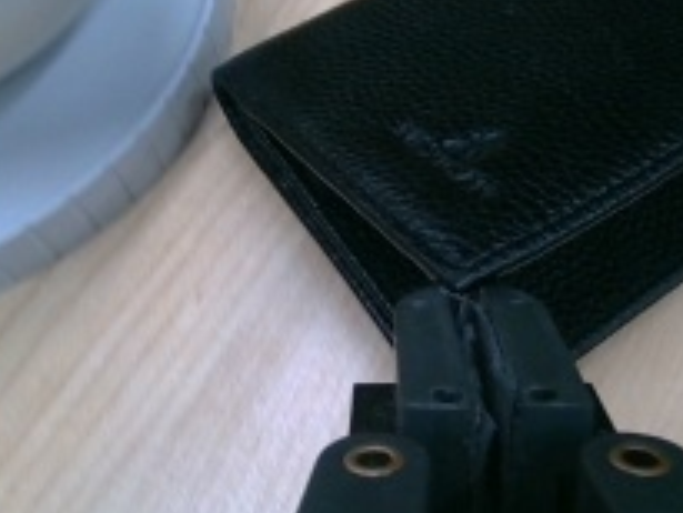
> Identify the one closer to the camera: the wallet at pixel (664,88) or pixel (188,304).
the wallet at pixel (664,88)
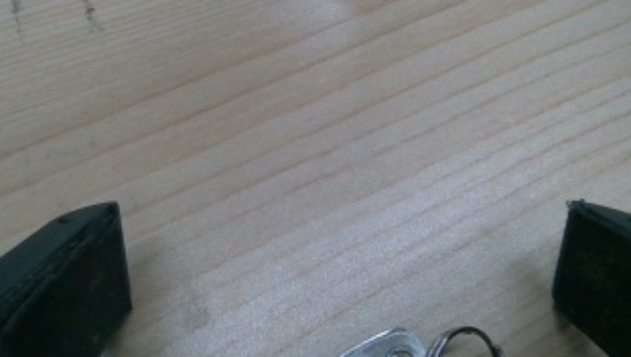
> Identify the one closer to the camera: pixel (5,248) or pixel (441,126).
pixel (5,248)
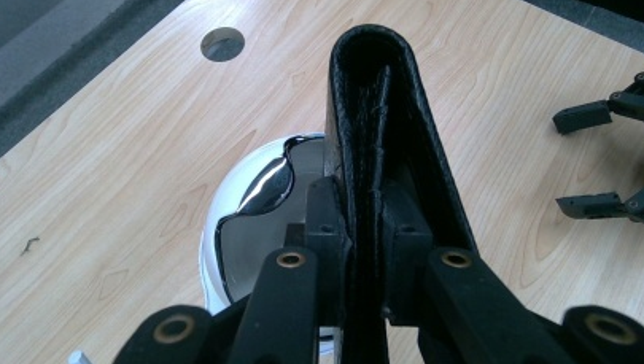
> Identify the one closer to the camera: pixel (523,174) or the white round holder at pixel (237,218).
the white round holder at pixel (237,218)
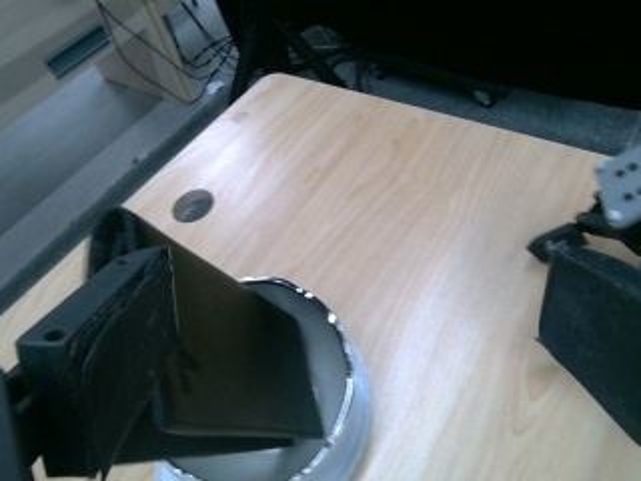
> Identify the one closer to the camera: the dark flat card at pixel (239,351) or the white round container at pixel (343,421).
the dark flat card
